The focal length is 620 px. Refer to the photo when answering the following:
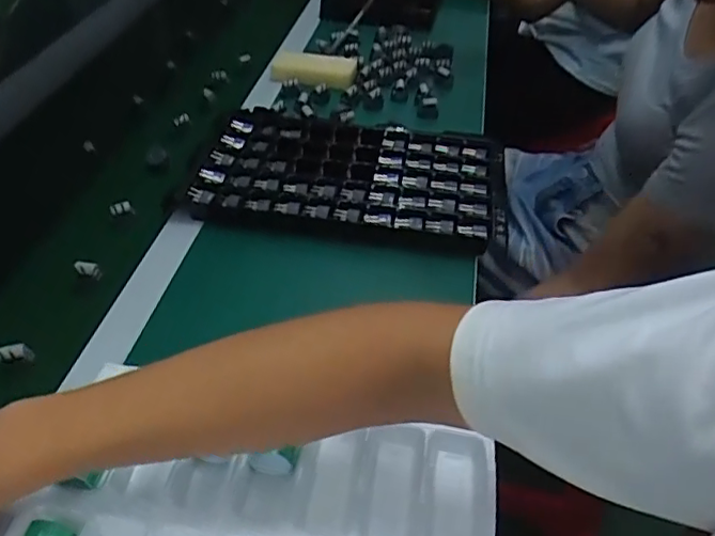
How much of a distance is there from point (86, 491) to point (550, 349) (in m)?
0.328

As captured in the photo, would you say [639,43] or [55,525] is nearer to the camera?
[55,525]

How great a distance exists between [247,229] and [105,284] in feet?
0.512

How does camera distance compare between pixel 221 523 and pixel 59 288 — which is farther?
pixel 59 288

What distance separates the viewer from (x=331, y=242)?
664 millimetres

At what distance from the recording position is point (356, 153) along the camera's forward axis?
74.7cm

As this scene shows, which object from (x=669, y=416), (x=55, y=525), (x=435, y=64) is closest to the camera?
(x=669, y=416)

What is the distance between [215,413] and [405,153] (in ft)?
1.526

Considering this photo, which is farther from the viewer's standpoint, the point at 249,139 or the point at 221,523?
the point at 249,139

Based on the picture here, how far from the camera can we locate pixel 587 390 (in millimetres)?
284

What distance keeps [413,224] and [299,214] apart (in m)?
0.119

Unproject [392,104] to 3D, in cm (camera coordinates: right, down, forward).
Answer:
(5.0, -23.6, 89.8)

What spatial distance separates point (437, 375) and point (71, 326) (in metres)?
0.395

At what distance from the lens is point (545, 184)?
2.986 feet

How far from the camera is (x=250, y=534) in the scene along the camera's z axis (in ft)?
1.341

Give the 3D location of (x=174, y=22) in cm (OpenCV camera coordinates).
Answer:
(-30.5, -41.0, 102.7)

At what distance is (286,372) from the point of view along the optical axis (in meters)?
0.354

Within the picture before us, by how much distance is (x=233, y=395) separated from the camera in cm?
35.7

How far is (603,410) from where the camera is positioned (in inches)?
11.14

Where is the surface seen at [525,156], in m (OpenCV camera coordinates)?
(0.266, -0.177, 0.999)

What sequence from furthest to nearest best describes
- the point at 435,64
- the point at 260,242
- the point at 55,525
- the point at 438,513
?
the point at 435,64 → the point at 260,242 → the point at 438,513 → the point at 55,525

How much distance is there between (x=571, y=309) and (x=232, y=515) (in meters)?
0.263

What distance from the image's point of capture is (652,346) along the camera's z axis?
27.4cm
